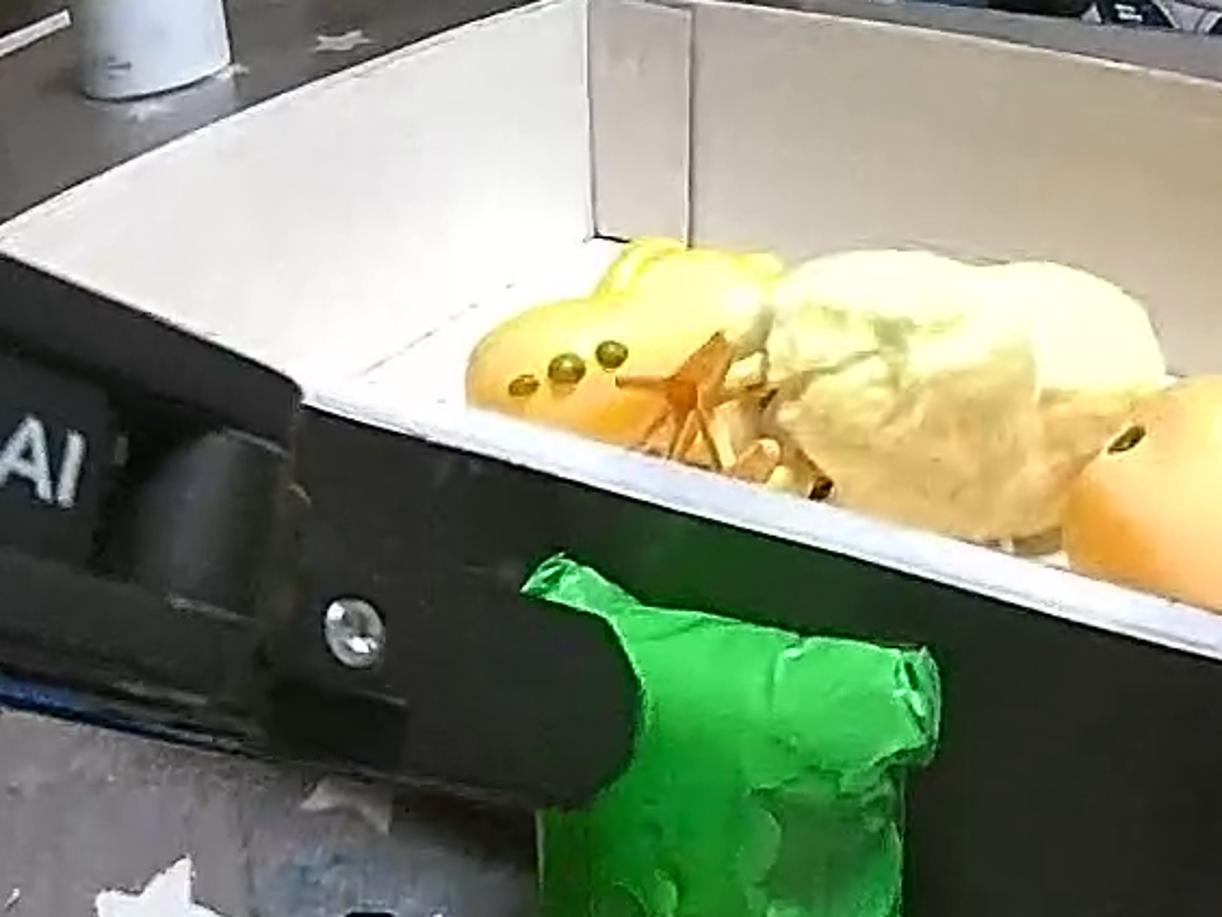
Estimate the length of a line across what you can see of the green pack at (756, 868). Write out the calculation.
True size ~ 3.9 cm
Opposite edges: (541, 855), (902, 877)
Size in the image = sqrt((902 - 541)**2 + (877 - 855)**2) = 362 px
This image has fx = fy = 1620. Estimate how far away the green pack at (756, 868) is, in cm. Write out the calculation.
Depth = focal length * true size / size in the image = 1620 * 3.9 / 362 = 17.5 cm
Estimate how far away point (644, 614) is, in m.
0.176
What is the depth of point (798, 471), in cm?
25.0
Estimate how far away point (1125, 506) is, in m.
0.235
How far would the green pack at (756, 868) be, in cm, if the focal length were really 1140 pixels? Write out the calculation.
Depth = focal length * true size / size in the image = 1140 * 3.9 / 362 = 12.3 cm
